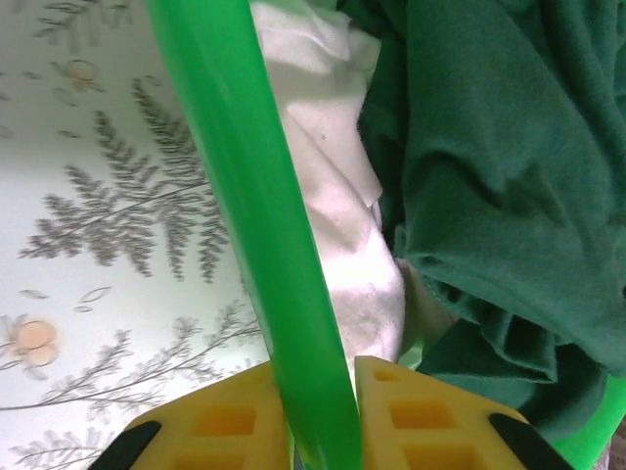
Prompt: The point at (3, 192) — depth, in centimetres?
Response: Approx. 11.9 cm.

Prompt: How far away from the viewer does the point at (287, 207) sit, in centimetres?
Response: Approx. 6.3 cm.

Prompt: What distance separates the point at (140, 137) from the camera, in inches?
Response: Approx. 5.5 in.

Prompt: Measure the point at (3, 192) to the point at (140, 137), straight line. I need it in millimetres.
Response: Approx. 46 mm.

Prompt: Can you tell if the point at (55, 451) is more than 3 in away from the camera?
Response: Yes.

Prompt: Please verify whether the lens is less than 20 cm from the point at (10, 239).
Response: Yes.

